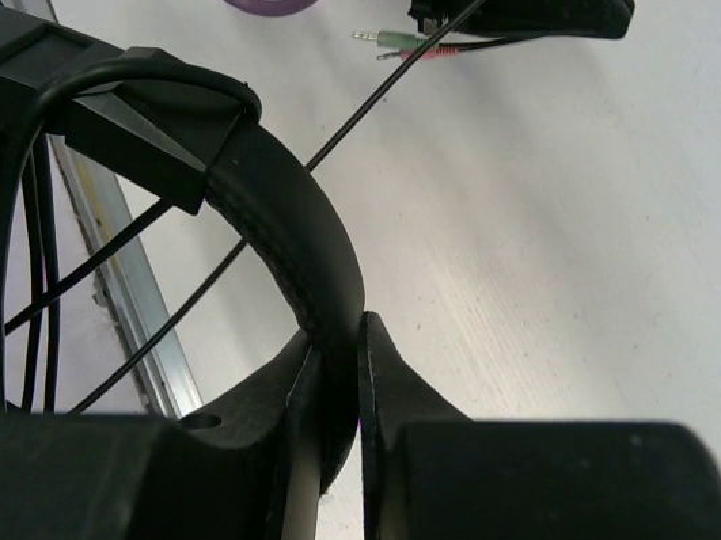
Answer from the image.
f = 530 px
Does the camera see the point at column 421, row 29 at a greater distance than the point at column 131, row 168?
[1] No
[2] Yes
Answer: [2] Yes
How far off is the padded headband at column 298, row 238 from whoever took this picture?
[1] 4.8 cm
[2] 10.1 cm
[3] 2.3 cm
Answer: [2] 10.1 cm
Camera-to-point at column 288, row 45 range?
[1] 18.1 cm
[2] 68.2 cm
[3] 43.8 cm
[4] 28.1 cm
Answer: [3] 43.8 cm
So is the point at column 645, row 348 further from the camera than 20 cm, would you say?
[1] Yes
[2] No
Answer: [1] Yes
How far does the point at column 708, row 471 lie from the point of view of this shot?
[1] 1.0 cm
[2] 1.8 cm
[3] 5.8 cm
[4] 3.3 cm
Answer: [4] 3.3 cm
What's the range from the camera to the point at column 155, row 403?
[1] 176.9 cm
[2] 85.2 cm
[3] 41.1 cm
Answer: [3] 41.1 cm
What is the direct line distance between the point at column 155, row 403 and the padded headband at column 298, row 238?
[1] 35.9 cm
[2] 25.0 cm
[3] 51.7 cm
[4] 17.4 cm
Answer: [1] 35.9 cm
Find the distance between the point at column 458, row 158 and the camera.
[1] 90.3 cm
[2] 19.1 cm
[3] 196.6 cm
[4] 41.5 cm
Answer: [4] 41.5 cm
